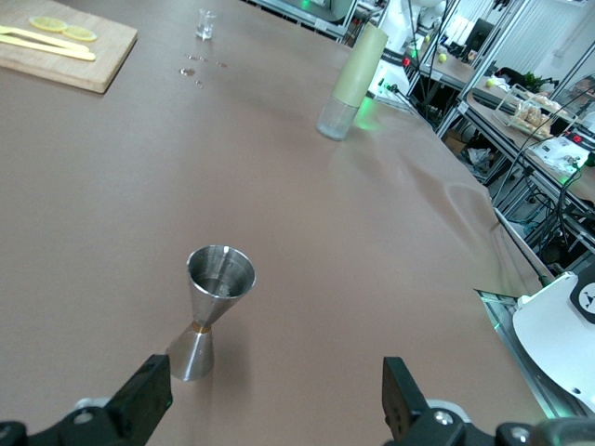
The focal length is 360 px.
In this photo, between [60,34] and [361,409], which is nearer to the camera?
[361,409]

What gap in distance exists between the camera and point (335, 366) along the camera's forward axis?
0.362m

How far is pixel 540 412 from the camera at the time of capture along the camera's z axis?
42.1 centimetres

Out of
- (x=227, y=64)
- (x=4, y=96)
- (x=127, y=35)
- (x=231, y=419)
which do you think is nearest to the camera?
(x=231, y=419)

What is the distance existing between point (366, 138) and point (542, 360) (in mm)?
605

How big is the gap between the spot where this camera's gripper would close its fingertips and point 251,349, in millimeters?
188

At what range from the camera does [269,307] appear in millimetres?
386

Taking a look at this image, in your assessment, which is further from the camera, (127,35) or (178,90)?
(127,35)

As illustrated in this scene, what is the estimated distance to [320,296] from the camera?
16.84 inches

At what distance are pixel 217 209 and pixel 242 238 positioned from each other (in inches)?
2.28

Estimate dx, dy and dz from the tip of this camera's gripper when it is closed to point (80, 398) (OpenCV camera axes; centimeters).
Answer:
(-15.0, 6.2, 9.5)

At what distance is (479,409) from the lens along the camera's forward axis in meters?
0.389

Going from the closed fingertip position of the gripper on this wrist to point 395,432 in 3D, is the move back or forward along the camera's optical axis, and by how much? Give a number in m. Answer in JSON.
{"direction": "back", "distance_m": 0.039}

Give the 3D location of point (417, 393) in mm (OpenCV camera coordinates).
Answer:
(39, 55, 119)

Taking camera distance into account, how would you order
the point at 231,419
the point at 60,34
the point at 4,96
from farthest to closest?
1. the point at 60,34
2. the point at 4,96
3. the point at 231,419

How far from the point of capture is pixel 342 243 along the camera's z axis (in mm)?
524

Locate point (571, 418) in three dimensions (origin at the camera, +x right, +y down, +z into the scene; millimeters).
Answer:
(127, 90, 168)

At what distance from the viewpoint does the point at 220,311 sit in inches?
9.99

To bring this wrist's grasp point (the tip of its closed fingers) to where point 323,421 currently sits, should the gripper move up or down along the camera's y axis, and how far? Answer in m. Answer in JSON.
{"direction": "down", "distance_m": 0.109}

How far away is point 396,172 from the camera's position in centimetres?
80.4

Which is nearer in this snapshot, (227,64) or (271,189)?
(271,189)

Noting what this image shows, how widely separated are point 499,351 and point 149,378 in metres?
0.484

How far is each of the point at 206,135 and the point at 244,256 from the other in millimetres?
405

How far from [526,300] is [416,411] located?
543 mm

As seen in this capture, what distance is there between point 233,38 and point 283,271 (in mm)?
974

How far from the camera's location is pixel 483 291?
1.871ft

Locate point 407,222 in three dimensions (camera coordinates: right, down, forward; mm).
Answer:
(193, -8, 650)
